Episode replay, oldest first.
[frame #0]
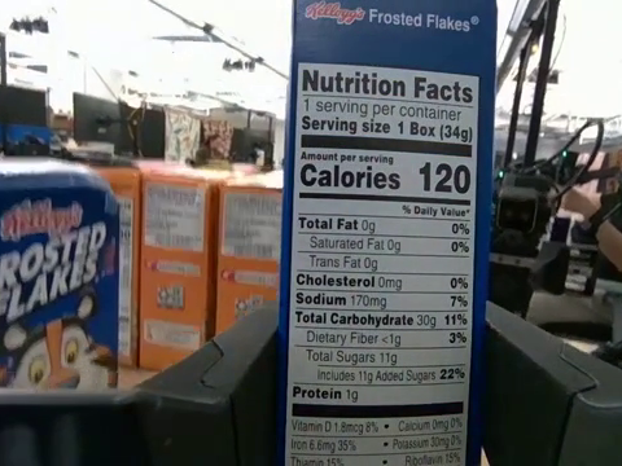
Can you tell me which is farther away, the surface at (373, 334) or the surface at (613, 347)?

The surface at (613, 347)

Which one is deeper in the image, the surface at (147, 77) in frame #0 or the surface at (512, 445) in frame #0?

The surface at (147, 77) in frame #0

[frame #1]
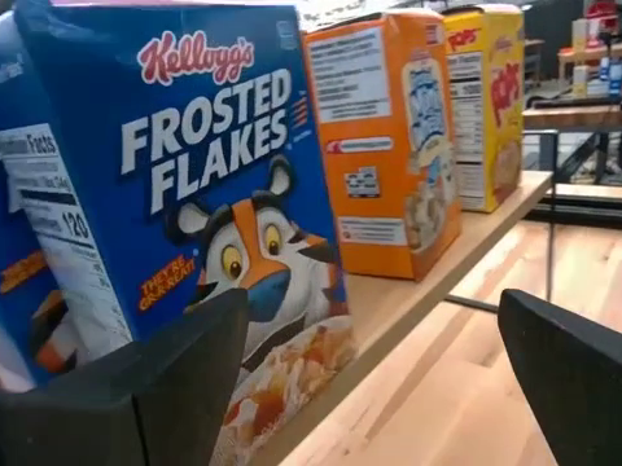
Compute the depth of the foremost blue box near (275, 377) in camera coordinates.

13.7 cm

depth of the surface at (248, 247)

12.3 cm

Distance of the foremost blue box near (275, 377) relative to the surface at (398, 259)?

9.4 cm

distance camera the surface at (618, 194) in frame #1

59.8 cm

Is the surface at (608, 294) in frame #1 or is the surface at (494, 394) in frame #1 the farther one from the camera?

The surface at (608, 294) in frame #1

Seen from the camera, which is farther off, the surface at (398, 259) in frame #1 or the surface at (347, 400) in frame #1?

The surface at (347, 400) in frame #1

